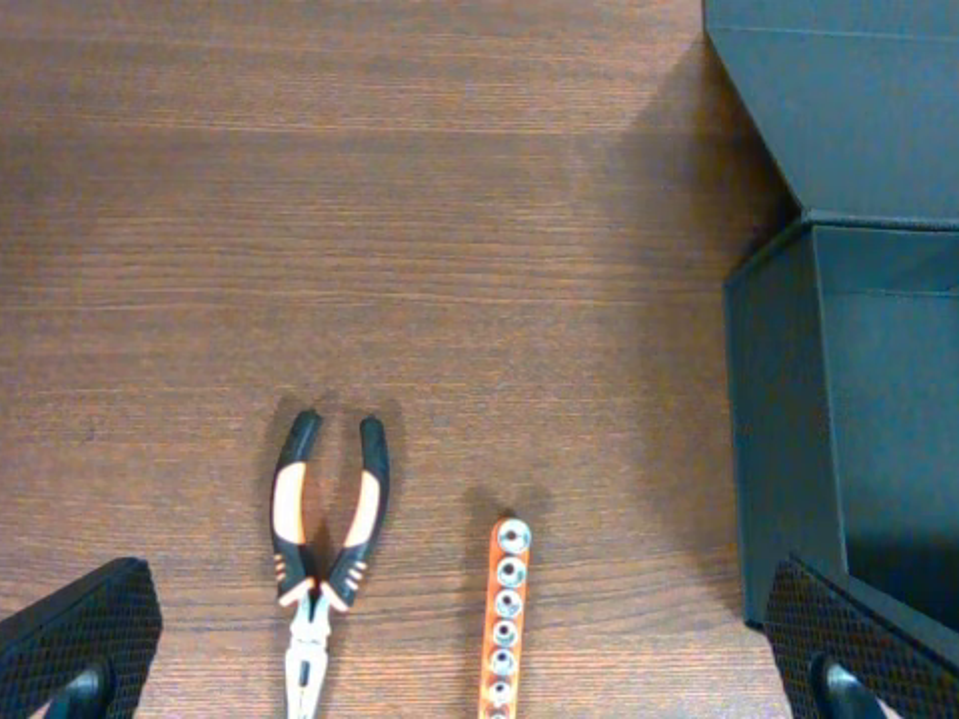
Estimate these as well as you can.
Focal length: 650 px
(1) Where's the socket strip relative to the claw, left or right?
Solution: To center on the socket strip, the arm must translate right.
(2) How far ahead of the fingertips, in the direction they point, is the socket strip?
Solution: The approach depth from the fingertips to the socket strip is about 17.1 cm.
(3) Straight-line distance, gripper fingertips to the pliers?
Solution: The pliers sit 23.0 cm from the gripper's fingertips.
